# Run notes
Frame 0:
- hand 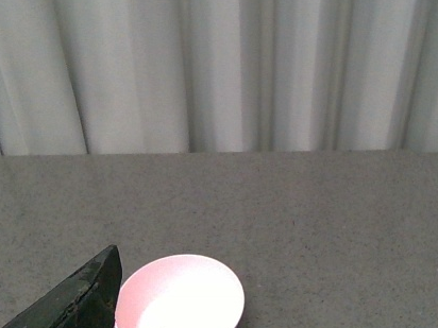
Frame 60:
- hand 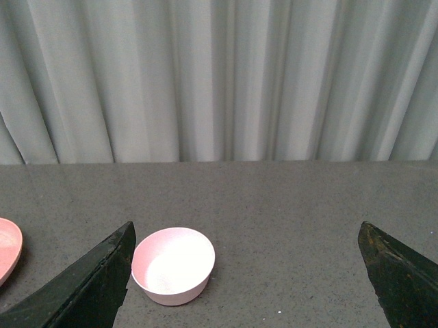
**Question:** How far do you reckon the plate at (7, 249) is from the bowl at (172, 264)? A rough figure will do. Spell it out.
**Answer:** twenty-eight centimetres

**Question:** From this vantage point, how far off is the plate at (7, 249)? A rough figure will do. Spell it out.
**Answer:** forty-five centimetres

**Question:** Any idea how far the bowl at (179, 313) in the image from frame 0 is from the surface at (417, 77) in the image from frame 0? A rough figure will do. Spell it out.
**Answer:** fifty-six centimetres

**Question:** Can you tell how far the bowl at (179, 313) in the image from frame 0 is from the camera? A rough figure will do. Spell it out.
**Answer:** forty-four centimetres

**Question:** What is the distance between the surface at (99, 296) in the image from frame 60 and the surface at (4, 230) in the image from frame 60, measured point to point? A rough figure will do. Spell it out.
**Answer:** fifty-three centimetres

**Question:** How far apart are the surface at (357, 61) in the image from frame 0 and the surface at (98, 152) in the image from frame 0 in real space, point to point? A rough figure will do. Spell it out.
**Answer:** forty-seven centimetres

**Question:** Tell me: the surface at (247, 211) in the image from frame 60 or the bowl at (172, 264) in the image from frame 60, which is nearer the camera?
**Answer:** the bowl at (172, 264) in the image from frame 60

